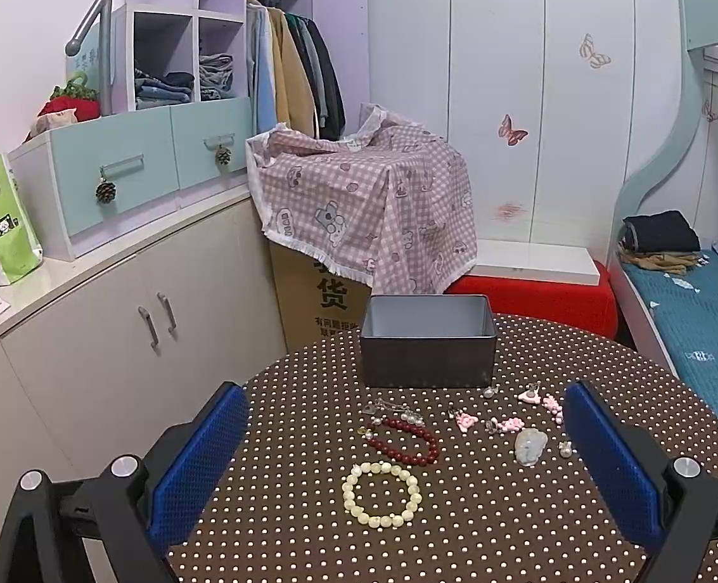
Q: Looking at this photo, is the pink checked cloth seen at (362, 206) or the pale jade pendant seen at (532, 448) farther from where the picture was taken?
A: the pink checked cloth
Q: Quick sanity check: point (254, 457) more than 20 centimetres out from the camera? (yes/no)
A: yes
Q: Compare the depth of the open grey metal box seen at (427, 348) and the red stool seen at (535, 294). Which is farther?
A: the red stool
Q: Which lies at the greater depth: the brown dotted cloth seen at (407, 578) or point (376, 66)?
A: point (376, 66)
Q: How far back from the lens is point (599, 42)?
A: approximately 113.3 centimetres
